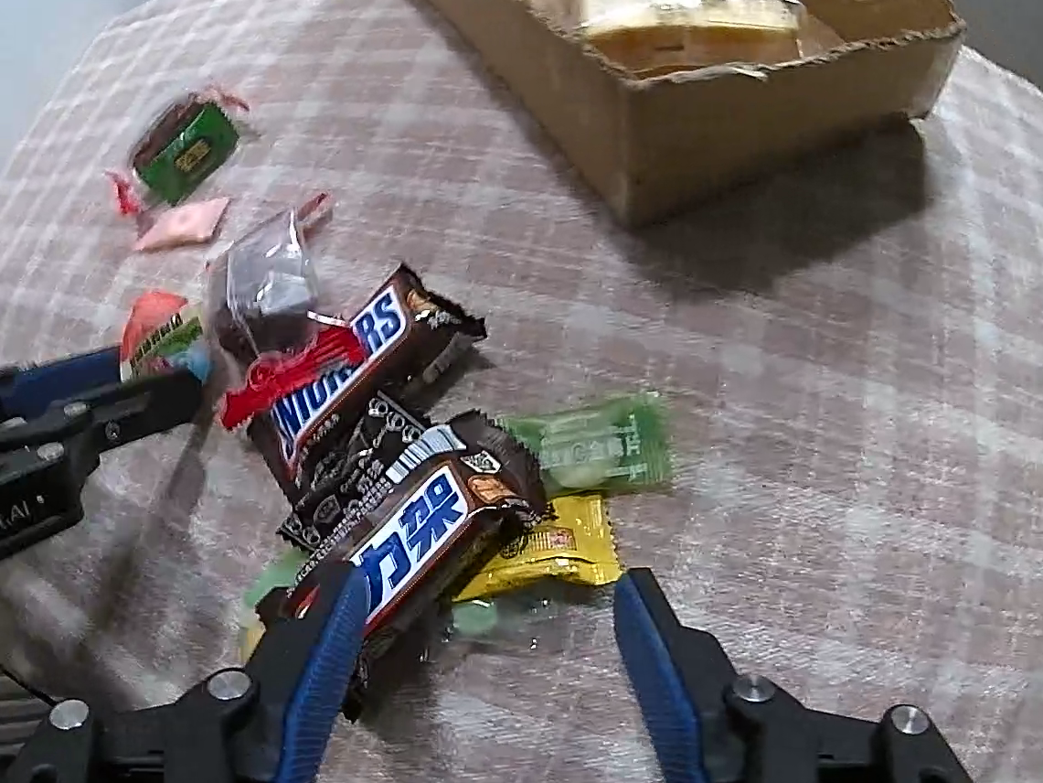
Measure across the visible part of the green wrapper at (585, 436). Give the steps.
True span ≈ 2.3 cm
Endpoints: (581, 407), (593, 490)
Span in pixels = √((593 - 581)² + (490 - 407)²) = 84 px
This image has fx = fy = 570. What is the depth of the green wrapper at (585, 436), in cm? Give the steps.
Distance = focal length × true span / span in pixels = 570 × 2.3 / 84 = 15.6 cm
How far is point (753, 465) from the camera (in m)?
0.144
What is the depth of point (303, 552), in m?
0.156
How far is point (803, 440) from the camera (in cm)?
14.3
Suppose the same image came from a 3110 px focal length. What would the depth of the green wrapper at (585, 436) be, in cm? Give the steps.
Distance = focal length × true span / span in pixels = 3110 × 2.3 / 84 = 85.2 cm
